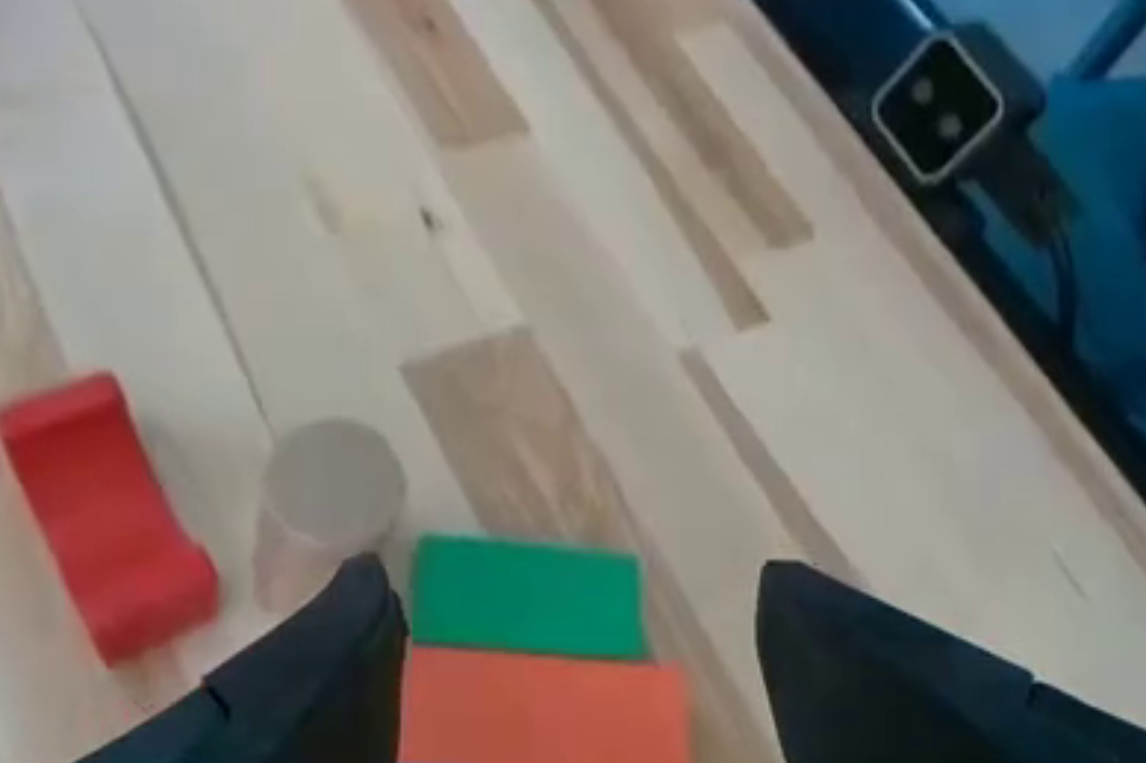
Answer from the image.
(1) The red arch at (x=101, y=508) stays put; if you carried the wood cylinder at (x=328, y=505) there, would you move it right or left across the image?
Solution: Left
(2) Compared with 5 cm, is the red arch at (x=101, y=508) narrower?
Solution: Yes
